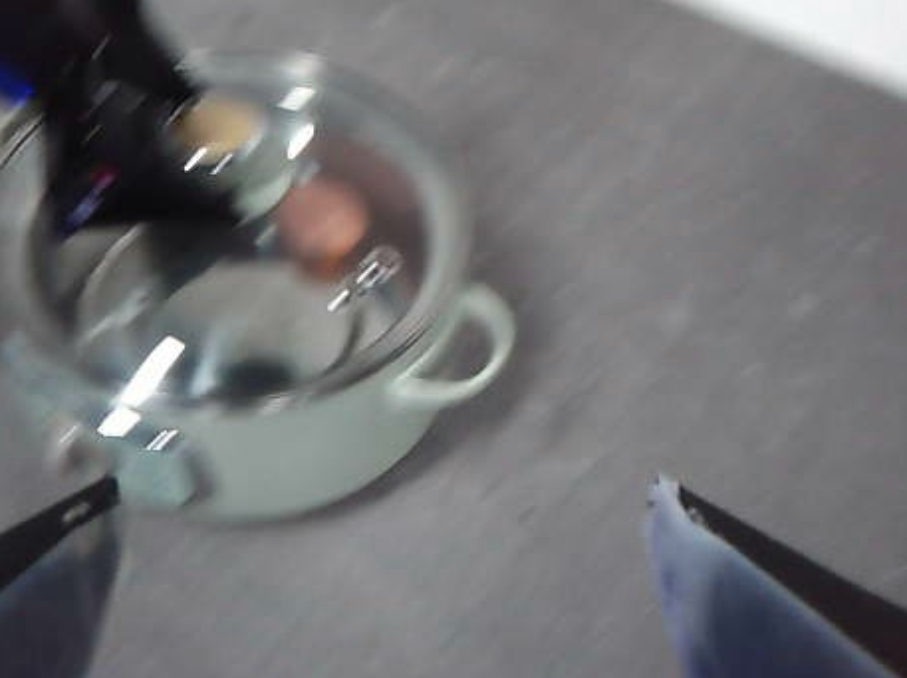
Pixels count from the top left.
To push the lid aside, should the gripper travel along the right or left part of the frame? Left.
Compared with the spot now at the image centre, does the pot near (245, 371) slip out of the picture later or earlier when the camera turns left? Later.
